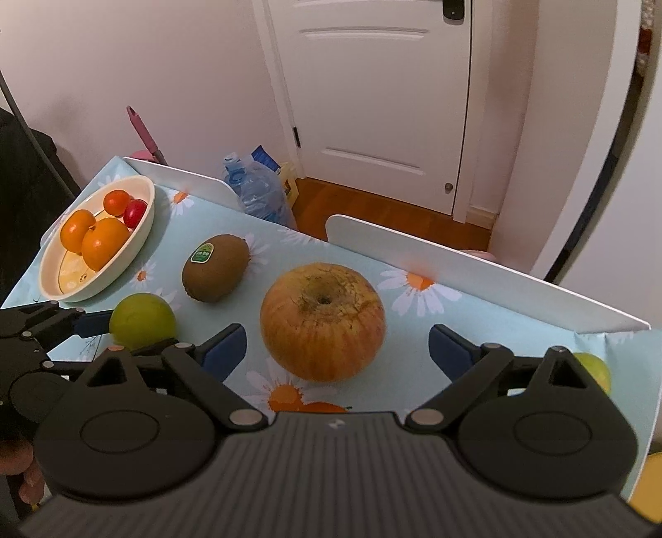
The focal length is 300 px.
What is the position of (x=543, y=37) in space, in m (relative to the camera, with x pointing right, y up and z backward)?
(0.421, 0.437, -0.394)

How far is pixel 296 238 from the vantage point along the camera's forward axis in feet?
0.892

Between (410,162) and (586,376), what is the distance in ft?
4.056

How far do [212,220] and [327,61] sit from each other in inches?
39.58

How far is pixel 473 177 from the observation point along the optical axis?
3.576 ft

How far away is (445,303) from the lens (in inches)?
8.41

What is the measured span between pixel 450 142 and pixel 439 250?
0.990 meters

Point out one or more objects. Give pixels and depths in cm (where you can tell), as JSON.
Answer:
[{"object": "white door", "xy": [385, 95], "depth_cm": 102.7}, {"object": "large yellow-orange apple", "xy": [324, 322], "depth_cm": 14.1}, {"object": "water bottle", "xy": [259, 190]}]

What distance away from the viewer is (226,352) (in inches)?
4.44

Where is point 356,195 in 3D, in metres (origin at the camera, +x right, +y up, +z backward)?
(0.106, 0.283, -1.465)

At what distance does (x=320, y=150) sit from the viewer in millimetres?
1409

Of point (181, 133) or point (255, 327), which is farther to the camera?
point (181, 133)

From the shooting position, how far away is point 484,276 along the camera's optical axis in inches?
7.74

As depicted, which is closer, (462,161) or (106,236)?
(106,236)

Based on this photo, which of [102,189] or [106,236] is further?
[102,189]

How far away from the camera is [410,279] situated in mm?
229

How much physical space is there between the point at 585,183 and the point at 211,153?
118.7 centimetres

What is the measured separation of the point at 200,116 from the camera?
0.977 metres
